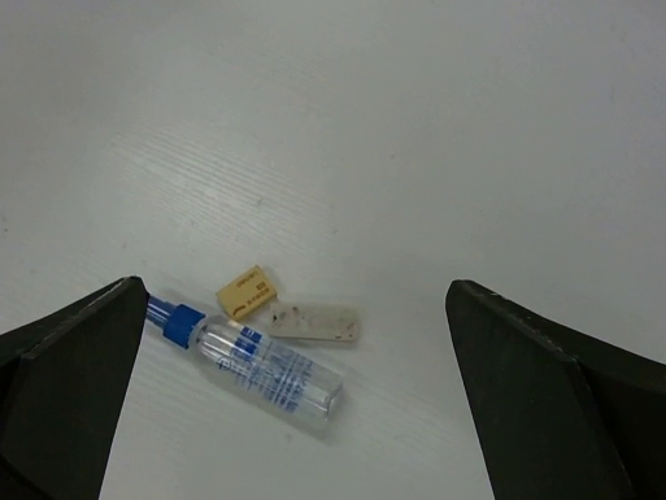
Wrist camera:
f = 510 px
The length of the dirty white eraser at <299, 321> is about two inches.
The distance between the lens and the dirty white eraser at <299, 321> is twelve inches.
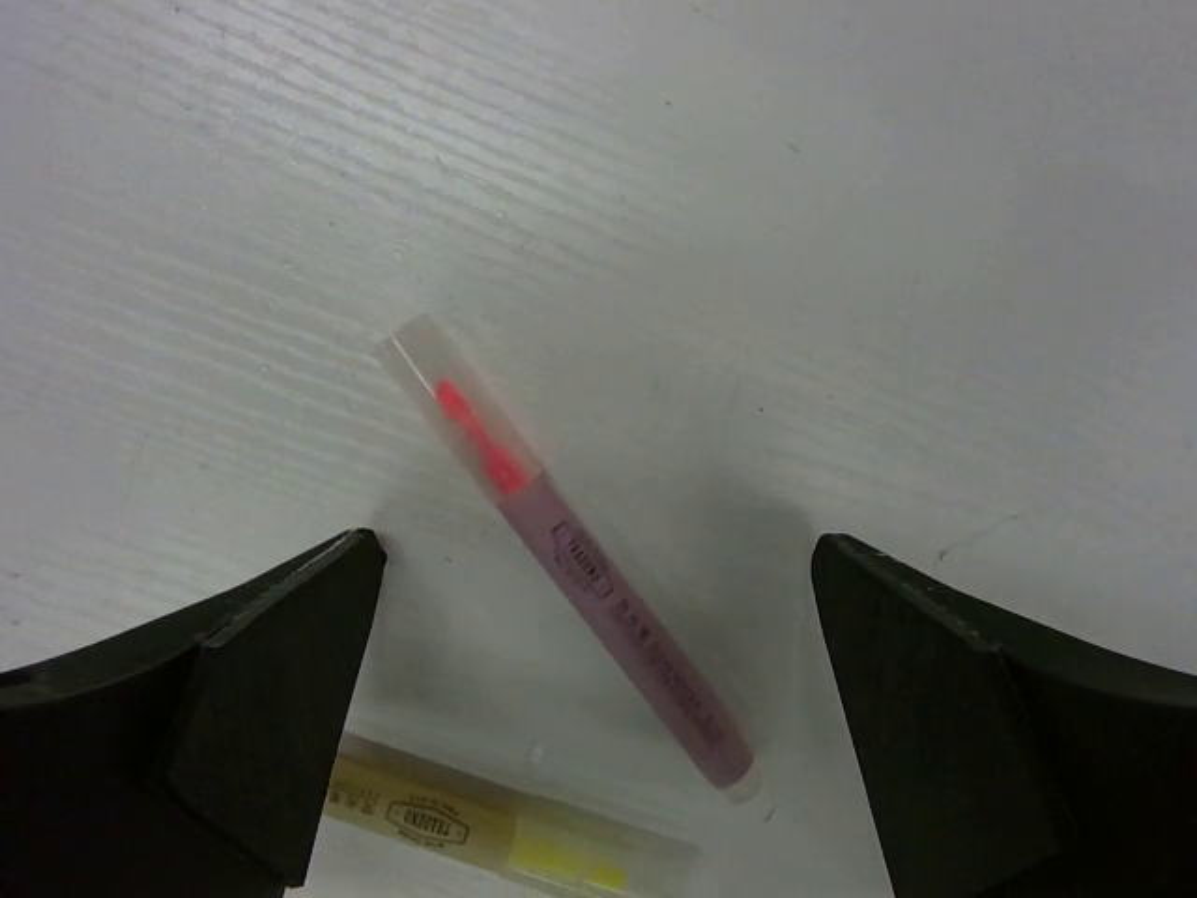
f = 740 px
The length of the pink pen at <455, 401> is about five inches.
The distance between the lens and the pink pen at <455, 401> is six inches.
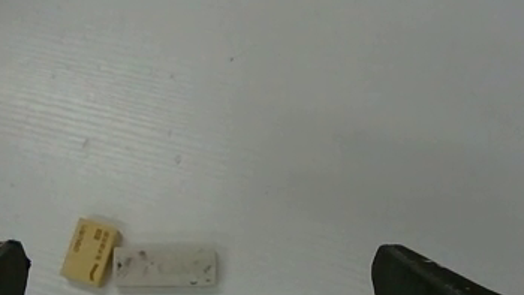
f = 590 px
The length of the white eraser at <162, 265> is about two inches.
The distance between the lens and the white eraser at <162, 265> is twelve inches.
